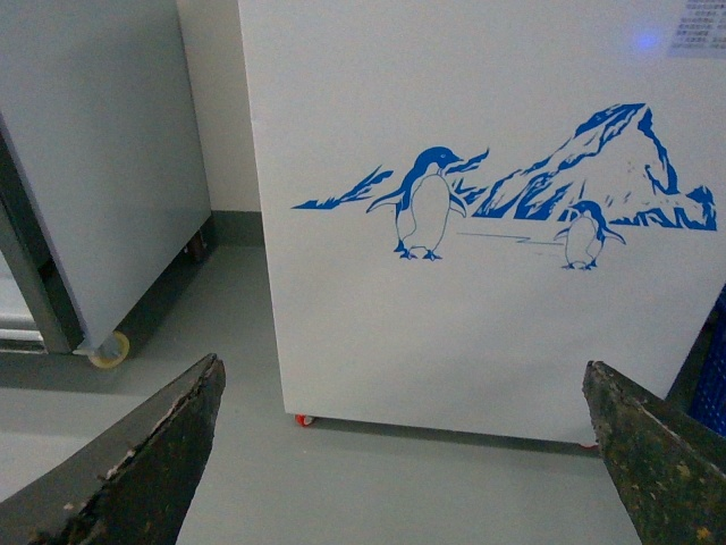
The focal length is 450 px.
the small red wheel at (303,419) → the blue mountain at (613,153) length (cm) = 53.8
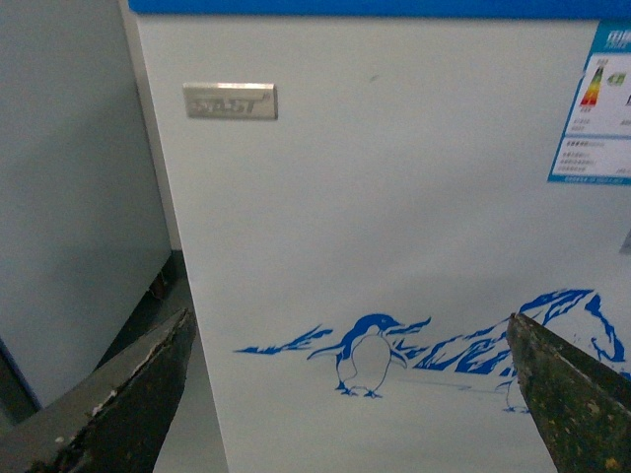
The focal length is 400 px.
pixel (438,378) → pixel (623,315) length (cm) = 18.0
